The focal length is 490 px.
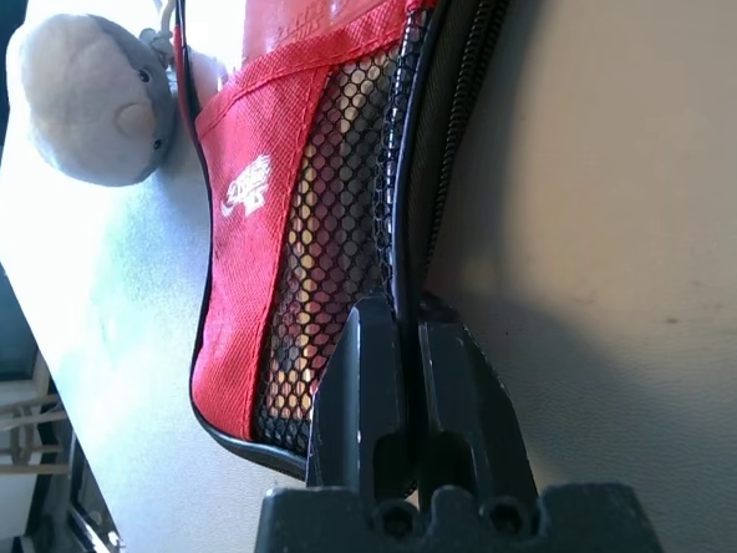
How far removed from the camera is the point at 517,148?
121 mm

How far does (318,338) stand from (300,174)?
0.04m

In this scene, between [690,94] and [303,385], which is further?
[303,385]

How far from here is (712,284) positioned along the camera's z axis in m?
0.09

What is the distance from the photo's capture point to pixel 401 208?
111 millimetres

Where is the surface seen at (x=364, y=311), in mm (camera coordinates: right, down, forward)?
(-1, 8, 105)

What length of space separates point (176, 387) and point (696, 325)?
233 mm

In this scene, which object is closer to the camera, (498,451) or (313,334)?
(498,451)

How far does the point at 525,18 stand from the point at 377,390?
0.325 ft

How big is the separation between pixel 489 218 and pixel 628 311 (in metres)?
0.04

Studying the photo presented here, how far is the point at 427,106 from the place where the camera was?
112mm

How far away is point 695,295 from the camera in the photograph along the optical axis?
0.297 ft

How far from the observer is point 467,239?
0.13m

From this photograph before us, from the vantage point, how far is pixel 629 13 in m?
0.10

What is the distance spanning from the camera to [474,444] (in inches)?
3.04

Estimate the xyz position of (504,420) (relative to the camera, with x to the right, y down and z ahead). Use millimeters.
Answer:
(23, 24, 82)

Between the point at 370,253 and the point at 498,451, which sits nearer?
the point at 498,451

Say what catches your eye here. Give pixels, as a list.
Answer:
- grey-white fluffy ball [92,96]
